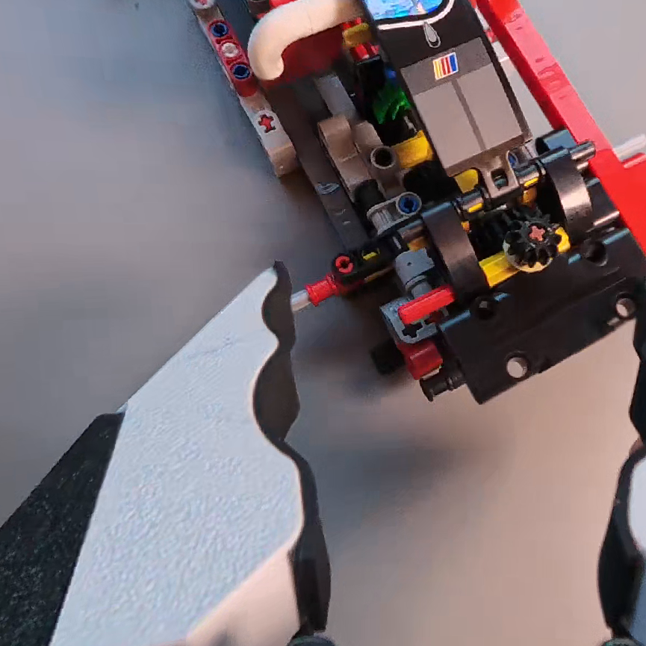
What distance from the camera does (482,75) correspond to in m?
0.130

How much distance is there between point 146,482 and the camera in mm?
86

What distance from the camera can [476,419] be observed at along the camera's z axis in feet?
0.593

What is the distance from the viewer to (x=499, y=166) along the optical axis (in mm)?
136

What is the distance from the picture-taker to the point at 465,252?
0.447 ft
